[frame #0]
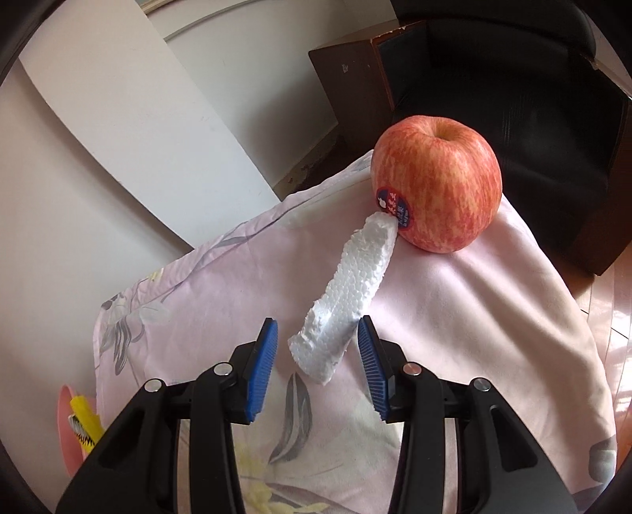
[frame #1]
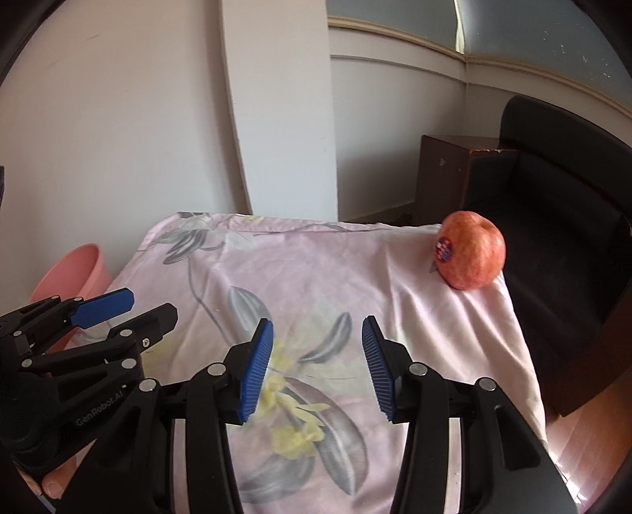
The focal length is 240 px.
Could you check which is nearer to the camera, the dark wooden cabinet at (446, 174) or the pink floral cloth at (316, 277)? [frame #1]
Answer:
the pink floral cloth
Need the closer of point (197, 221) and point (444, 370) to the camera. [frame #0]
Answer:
point (444, 370)
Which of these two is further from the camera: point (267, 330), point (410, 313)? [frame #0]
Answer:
point (410, 313)
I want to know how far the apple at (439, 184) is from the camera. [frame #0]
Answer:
99 millimetres
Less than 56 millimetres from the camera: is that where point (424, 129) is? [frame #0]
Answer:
no
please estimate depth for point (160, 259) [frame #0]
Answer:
607 millimetres
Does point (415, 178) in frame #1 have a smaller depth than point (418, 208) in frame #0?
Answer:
no
